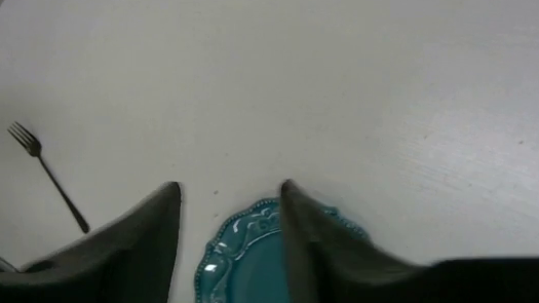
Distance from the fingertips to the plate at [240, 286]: 32 centimeters.
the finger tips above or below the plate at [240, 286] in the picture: Above.
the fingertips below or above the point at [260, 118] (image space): Below.
